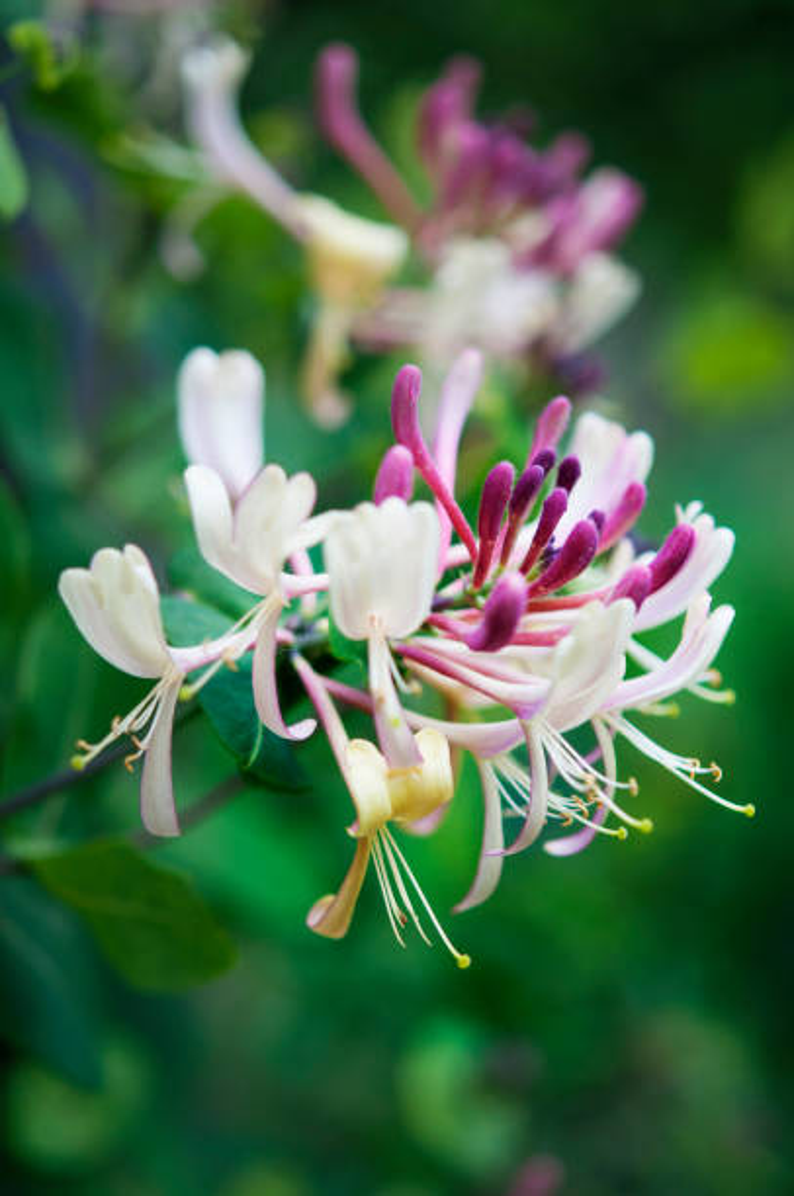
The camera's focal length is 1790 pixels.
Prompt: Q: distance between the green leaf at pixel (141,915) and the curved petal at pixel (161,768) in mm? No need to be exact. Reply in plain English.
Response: Going straight from the green leaf at pixel (141,915) to the curved petal at pixel (161,768) covers 38 millimeters.

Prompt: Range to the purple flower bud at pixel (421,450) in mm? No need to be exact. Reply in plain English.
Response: The depth of the purple flower bud at pixel (421,450) is 197 millimeters.

